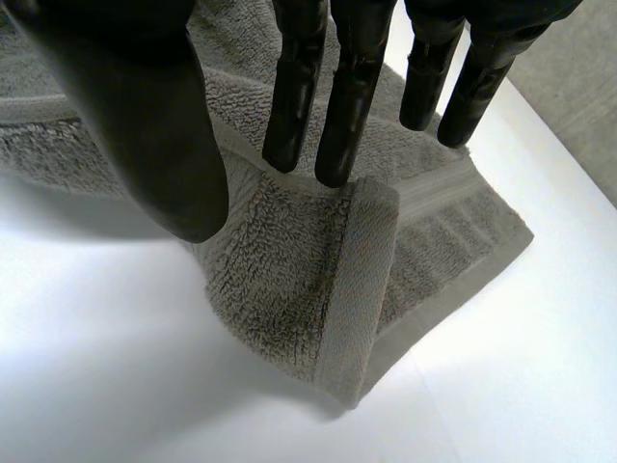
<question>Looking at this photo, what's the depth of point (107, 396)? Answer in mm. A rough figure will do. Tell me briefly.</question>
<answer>The camera is 156 mm from point (107, 396).</answer>
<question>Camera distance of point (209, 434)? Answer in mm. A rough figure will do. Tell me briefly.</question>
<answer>Maybe 163 mm.</answer>
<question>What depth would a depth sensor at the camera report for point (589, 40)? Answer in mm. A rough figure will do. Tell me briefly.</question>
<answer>Approximately 594 mm.</answer>
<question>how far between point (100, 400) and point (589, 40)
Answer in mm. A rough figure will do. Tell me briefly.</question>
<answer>Just about 782 mm.</answer>
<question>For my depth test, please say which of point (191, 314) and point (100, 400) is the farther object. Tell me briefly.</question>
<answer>Point (191, 314) is farther.</answer>
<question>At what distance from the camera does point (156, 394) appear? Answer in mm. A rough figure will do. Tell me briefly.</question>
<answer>It's 163 mm away.</answer>
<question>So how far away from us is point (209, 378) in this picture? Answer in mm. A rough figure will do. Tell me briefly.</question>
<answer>Roughly 174 mm.</answer>
